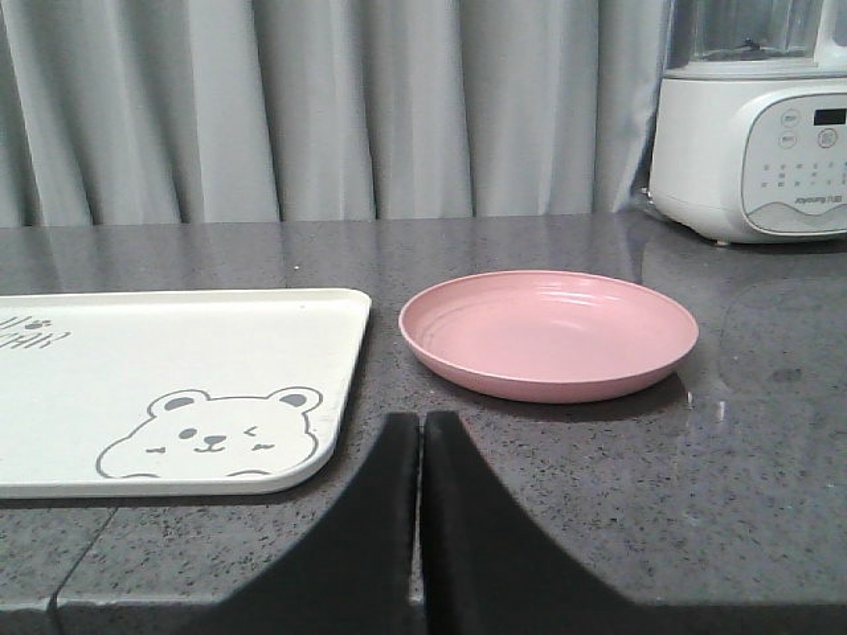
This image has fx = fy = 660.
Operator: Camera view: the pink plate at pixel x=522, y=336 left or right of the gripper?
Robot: right
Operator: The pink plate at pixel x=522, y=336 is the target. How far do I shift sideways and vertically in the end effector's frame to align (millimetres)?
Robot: 75 millimetres to the right, 125 millimetres down
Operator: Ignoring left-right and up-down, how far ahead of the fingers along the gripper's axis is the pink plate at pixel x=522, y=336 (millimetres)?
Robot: 329 millimetres
